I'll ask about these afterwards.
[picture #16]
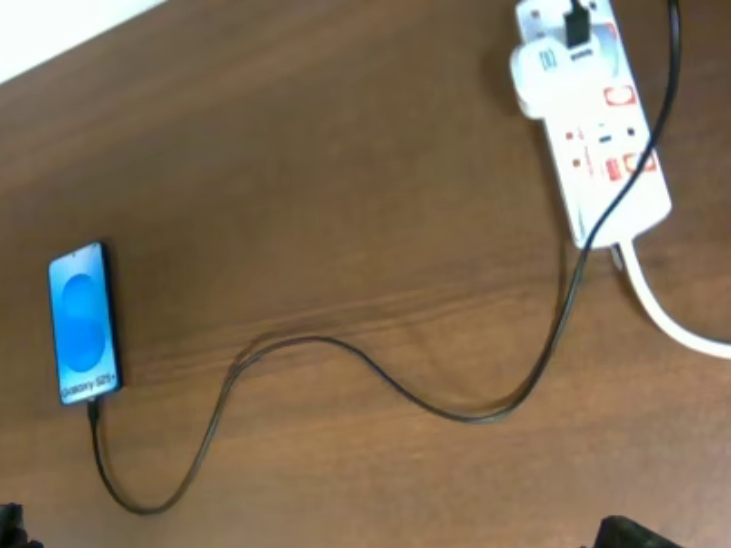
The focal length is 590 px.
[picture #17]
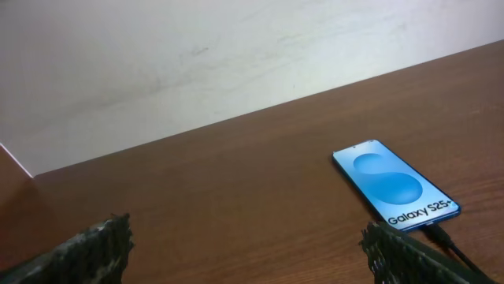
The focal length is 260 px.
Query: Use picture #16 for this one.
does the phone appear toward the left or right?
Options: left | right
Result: left
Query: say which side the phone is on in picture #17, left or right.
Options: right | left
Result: right
